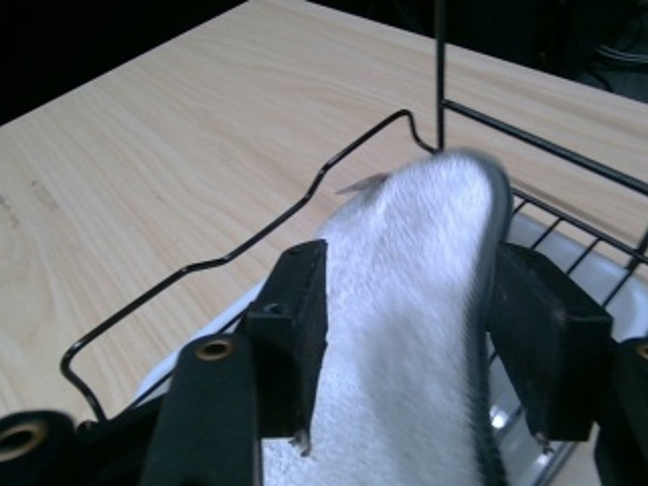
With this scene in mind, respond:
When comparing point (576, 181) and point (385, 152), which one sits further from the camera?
point (385, 152)

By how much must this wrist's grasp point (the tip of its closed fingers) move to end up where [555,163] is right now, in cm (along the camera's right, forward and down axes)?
(11.6, 13.5, -5.3)

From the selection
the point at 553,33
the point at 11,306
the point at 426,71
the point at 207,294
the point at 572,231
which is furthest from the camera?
the point at 553,33

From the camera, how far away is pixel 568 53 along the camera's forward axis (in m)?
1.113

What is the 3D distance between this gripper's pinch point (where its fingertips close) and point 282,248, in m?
0.151

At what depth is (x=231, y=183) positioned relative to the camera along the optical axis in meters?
0.303

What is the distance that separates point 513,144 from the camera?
0.866 ft

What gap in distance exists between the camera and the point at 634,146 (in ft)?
0.787

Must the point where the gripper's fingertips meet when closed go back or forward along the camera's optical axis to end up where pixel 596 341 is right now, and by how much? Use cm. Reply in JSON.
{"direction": "back", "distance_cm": 4.7}

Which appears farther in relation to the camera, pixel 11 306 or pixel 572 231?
pixel 11 306

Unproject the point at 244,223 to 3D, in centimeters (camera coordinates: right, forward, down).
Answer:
(-4.8, 27.6, -1.2)

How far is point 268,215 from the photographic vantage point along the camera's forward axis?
0.904 feet

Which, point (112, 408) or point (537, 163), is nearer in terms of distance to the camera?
point (112, 408)

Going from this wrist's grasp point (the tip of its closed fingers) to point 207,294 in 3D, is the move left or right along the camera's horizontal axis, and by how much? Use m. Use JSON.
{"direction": "left", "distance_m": 0.082}

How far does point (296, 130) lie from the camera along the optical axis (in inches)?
12.82

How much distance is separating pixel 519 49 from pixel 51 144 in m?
1.094

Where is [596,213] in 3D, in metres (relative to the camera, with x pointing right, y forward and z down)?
(0.143, 0.218, -0.015)

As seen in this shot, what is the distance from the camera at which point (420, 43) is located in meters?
0.368

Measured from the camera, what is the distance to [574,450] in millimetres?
156

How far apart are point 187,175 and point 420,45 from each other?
21.9 cm

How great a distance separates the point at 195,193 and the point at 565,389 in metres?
0.275

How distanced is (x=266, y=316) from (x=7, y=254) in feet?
1.023

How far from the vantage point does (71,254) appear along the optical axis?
29.5cm

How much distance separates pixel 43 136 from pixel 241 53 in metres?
0.188

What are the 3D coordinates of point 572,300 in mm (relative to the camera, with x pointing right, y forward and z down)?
(41, 69, 10)

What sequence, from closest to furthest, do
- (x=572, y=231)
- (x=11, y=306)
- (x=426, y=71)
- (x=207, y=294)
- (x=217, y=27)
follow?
(x=572, y=231) → (x=207, y=294) → (x=11, y=306) → (x=426, y=71) → (x=217, y=27)

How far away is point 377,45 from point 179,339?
294 mm
